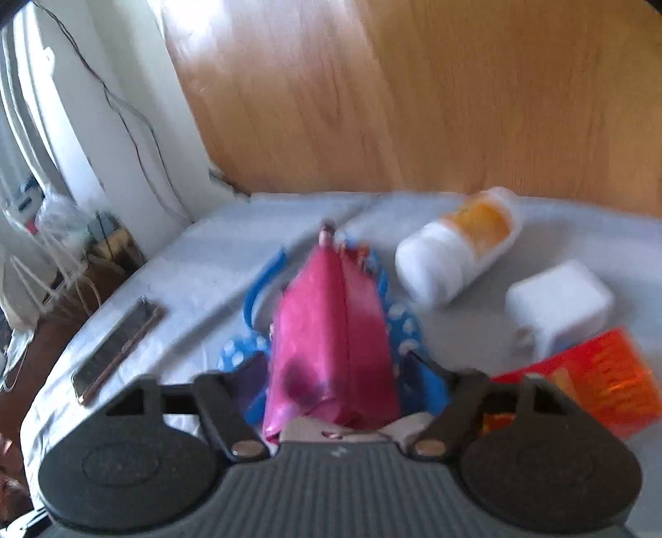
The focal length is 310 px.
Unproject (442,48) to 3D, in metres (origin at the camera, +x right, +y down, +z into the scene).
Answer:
(0.100, -0.227, 0.217)

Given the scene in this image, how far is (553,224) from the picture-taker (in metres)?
0.230

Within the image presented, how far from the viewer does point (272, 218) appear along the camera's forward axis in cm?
42.2

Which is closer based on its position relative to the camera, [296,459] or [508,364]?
[296,459]

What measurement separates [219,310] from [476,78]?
33.7 cm

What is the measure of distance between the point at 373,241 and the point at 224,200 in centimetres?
42.0

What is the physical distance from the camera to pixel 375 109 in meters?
0.306

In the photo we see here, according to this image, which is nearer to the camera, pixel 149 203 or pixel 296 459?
pixel 296 459

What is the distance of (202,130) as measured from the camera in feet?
1.547

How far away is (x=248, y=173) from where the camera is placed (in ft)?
1.626

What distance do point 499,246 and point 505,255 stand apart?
35 millimetres

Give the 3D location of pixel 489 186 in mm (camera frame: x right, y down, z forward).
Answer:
(172, -114, 309)

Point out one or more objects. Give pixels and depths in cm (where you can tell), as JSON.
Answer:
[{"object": "blue spotted toy", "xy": [404, 327]}, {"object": "white charger", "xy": [559, 306], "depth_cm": 13.5}, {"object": "pink pouch", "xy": [327, 315], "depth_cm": 12.4}, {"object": "orange box", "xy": [600, 381]}, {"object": "white bottle", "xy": [459, 248], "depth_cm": 18.2}]

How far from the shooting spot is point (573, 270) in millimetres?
148

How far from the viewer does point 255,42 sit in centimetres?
29.6

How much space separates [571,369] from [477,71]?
27.0 centimetres

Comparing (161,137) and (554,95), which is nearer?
(554,95)

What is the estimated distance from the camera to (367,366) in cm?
11.6
